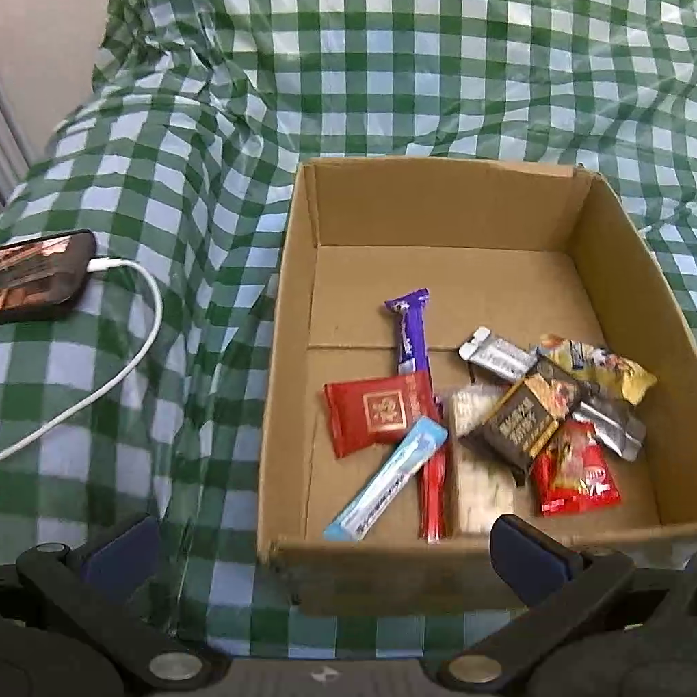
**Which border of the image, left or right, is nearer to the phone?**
left

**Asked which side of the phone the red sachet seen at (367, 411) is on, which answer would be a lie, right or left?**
left

